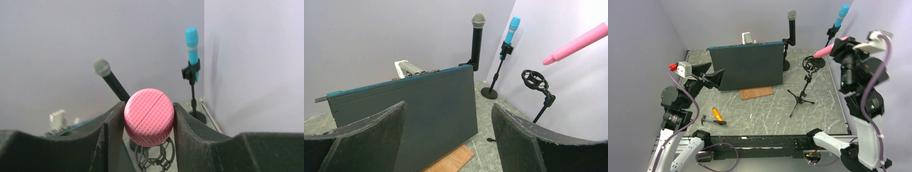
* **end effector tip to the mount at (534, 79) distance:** 447mm
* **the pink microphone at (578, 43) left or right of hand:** right
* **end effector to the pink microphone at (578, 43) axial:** 270mm
